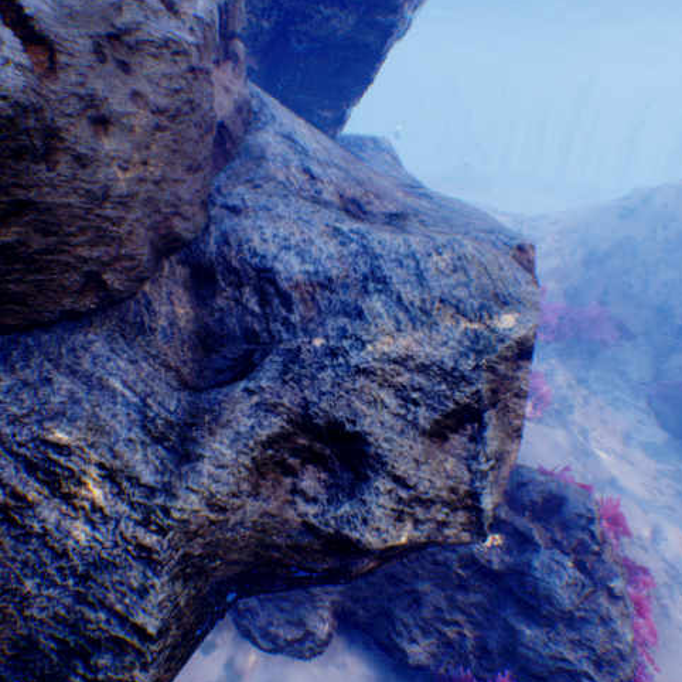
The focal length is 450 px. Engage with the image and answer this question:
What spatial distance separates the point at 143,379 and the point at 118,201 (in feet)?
2.65

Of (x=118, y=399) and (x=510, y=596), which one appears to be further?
(x=510, y=596)

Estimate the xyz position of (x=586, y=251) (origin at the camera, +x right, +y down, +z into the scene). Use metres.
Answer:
(6.14, -2.21, 11.35)

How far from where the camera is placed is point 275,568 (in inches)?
89.0

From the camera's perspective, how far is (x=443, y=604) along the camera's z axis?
11.7 feet

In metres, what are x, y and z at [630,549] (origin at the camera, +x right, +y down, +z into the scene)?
(3.66, 2.65, 5.49)

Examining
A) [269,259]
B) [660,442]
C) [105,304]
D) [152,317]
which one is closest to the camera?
[105,304]

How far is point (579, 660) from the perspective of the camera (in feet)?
10.5

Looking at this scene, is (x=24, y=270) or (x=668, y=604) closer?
(x=24, y=270)

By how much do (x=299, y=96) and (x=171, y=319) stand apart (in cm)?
495

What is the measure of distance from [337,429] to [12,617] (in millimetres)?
1499

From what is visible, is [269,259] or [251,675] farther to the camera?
[251,675]

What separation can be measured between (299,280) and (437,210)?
259 centimetres

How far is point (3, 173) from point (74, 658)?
1795mm

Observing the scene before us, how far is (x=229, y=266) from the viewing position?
264 cm

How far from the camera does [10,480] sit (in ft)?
5.97

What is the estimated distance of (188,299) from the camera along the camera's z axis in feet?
8.55

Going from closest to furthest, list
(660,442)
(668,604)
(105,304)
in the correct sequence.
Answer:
(105,304)
(668,604)
(660,442)

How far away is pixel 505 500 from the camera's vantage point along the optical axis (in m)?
3.96

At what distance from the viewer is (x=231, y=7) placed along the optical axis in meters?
3.54

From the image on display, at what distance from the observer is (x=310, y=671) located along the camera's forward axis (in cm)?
349

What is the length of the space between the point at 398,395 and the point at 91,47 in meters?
1.98

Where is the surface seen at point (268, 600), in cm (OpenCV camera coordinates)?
(-62, 223, 375)
